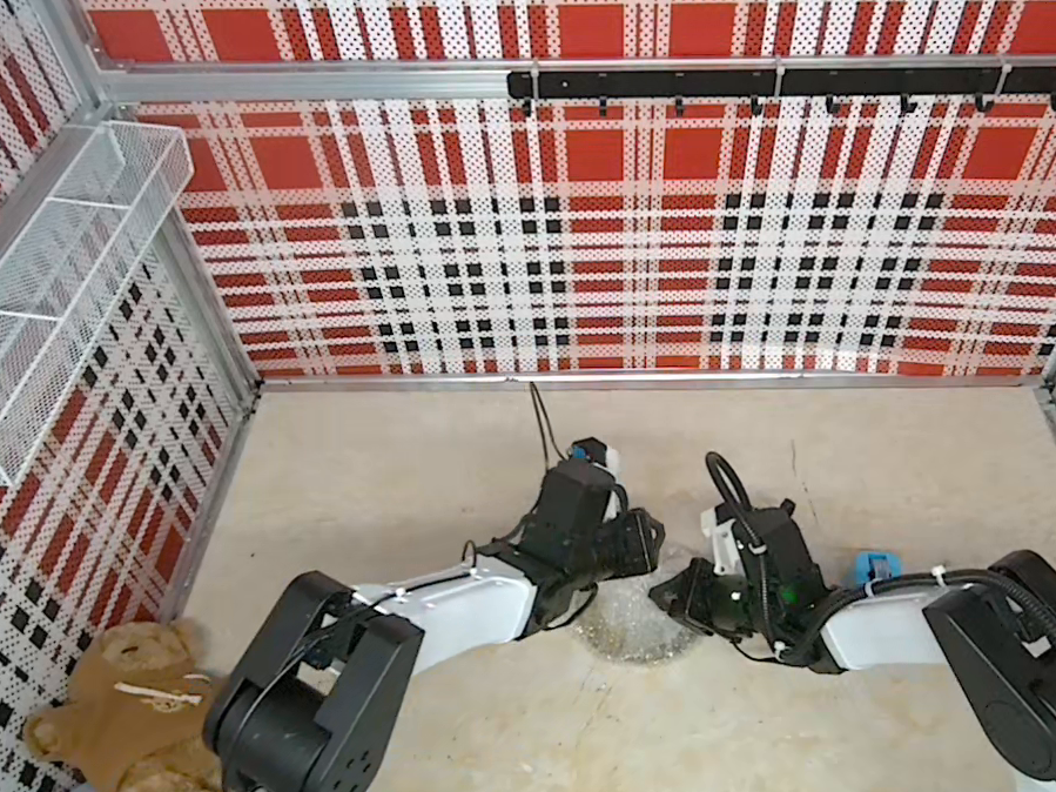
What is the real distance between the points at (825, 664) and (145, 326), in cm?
87.5
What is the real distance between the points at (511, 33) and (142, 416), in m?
0.623
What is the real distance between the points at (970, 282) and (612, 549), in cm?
66.7
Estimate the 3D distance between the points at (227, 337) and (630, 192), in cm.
59.0
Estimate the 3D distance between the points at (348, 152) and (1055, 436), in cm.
99.6
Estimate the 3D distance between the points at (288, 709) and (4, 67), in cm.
69.7
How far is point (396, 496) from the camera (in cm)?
110.8
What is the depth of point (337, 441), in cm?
115.4
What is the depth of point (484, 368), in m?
1.291
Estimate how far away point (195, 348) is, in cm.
116.2
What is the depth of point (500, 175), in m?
1.033
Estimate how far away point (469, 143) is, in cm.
100.1
